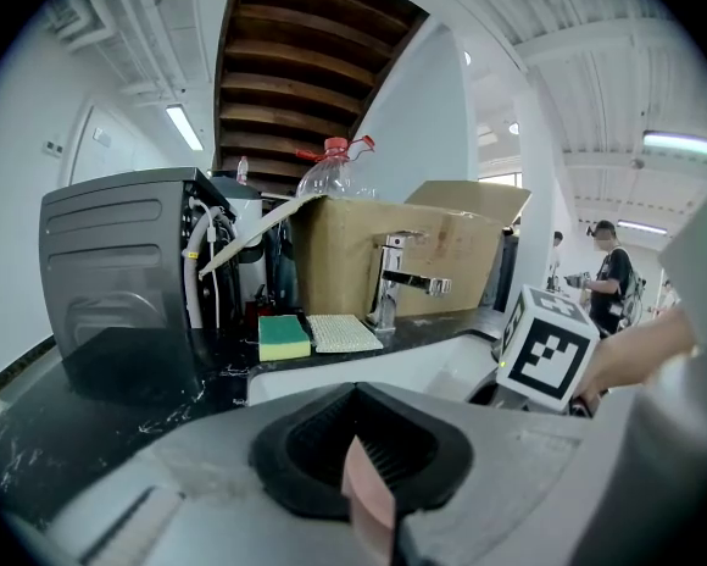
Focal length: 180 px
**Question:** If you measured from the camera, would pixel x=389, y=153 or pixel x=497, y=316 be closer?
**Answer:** Pixel x=497, y=316

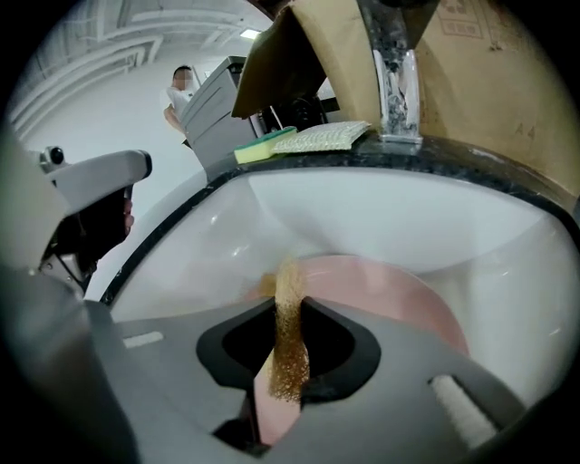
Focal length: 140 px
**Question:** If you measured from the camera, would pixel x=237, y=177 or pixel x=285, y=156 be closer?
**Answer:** Pixel x=285, y=156

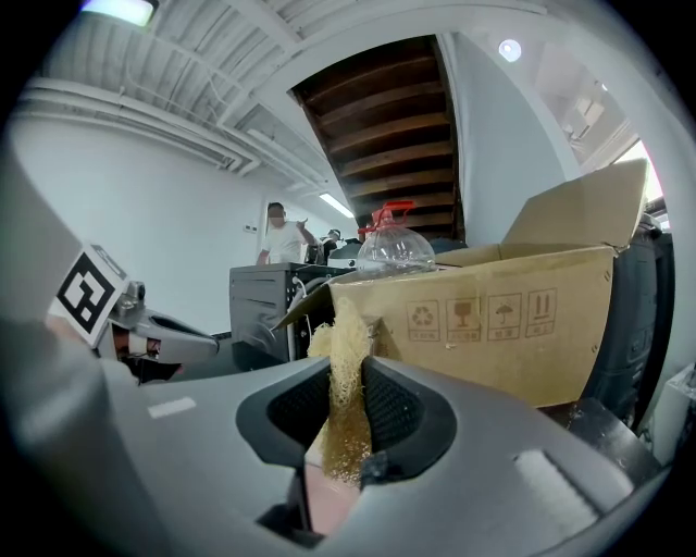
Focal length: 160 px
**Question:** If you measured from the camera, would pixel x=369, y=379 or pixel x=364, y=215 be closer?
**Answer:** Pixel x=369, y=379

